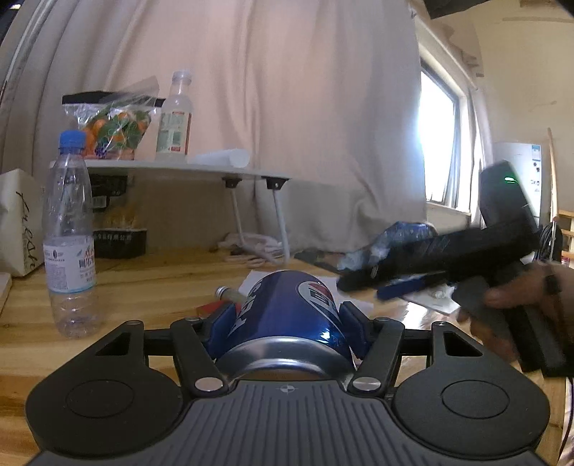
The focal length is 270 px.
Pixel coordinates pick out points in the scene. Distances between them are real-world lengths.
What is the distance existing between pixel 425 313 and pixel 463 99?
2.355 metres

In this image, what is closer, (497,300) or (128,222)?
(497,300)

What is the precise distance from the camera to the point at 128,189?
0.562 m

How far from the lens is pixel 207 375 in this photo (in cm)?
6.2

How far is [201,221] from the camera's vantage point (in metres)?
0.712

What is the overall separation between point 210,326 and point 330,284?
429 millimetres

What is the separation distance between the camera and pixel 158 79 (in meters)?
0.565

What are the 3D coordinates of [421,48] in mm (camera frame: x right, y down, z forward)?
(932, -1342, 1314)

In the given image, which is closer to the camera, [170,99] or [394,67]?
[170,99]

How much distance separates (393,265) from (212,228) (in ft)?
2.073

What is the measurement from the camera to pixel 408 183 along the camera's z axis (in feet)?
3.745

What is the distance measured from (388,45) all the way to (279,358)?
58.05 inches

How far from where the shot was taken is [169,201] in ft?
2.115

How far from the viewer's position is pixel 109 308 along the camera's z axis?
0.987ft

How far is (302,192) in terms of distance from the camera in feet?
2.843

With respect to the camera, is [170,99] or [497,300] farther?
[170,99]

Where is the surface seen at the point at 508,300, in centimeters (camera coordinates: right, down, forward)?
(15.3, 3.9, 13.5)

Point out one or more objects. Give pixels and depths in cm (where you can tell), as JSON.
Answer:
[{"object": "blue Pepsi can", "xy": [287, 315], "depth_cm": 10.3}, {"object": "white folding stand", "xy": [187, 169], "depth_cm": 39.3}, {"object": "clear water bottle", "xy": [70, 237]}, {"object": "wooden table", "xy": [144, 283], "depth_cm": 41.4}]
